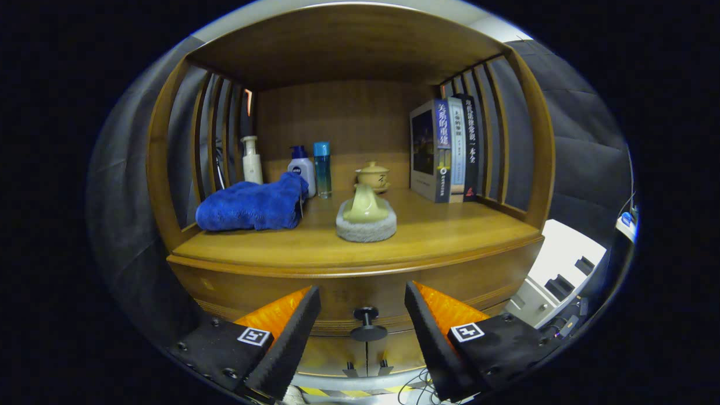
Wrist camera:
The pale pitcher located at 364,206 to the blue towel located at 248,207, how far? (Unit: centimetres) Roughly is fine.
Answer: approximately 16 cm
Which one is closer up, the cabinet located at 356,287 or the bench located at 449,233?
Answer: the cabinet
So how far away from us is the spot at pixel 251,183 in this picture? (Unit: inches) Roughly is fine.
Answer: approximately 14 in
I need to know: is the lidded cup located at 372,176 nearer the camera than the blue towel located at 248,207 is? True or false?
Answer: false
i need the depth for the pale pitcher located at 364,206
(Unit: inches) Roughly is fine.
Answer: approximately 9 in
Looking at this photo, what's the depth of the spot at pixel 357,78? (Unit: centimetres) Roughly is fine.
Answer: approximately 44 cm
